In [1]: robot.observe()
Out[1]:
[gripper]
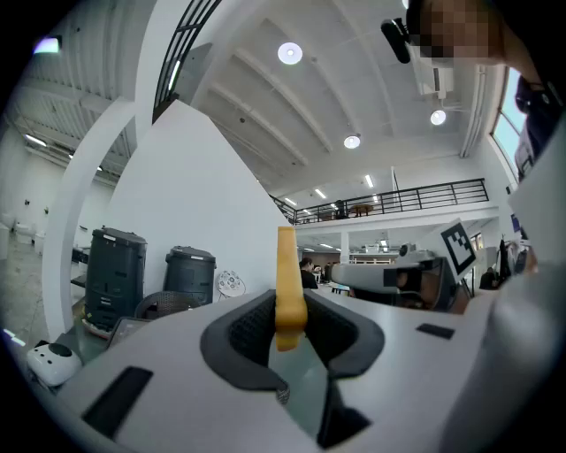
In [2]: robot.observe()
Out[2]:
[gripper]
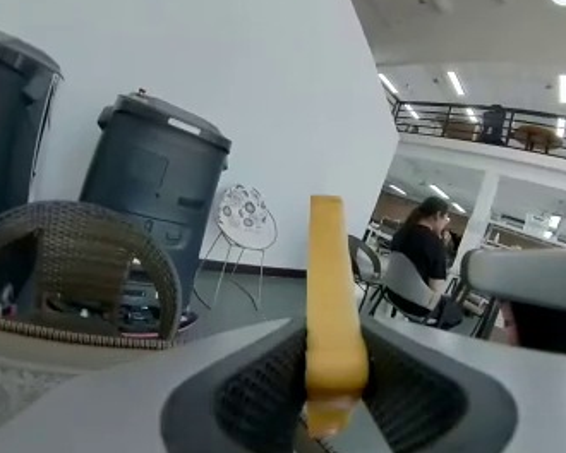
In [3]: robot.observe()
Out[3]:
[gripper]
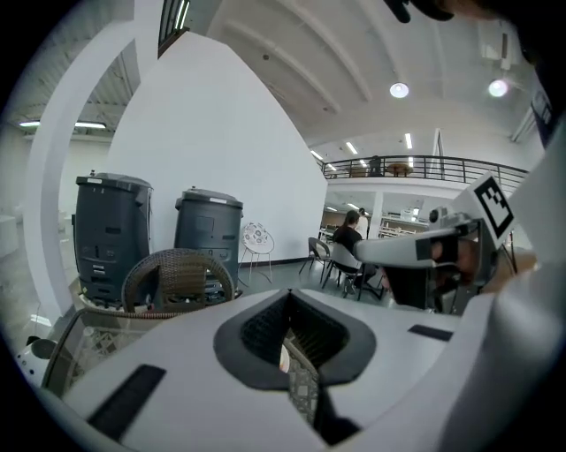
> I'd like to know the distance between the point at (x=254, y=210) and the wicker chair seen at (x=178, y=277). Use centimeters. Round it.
Somewhere around 158cm.
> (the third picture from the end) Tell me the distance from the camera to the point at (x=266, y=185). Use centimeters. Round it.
It's 841cm away.
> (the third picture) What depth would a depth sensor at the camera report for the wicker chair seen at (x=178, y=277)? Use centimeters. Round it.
That's 59cm.
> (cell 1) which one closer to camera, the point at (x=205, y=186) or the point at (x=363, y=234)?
That's the point at (x=205, y=186).
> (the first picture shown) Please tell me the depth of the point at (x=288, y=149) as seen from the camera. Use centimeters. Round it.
583cm, roughly.
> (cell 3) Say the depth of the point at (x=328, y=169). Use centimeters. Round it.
Its depth is about 594cm.
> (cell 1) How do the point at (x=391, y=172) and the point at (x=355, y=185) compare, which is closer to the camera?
The point at (x=391, y=172), it seems.
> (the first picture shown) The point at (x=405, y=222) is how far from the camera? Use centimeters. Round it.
I'd say 323cm.
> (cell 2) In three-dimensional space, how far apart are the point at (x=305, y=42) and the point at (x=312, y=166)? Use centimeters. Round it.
Approximately 117cm.
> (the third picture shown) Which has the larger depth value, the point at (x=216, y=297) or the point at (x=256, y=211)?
the point at (x=256, y=211)
